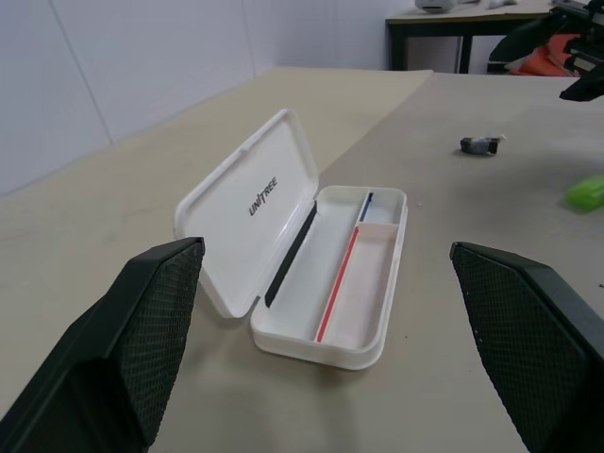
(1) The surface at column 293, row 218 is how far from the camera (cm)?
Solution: 31.5 cm
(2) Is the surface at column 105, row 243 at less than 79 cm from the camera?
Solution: Yep
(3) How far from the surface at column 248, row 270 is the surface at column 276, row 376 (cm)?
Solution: 7.2 cm
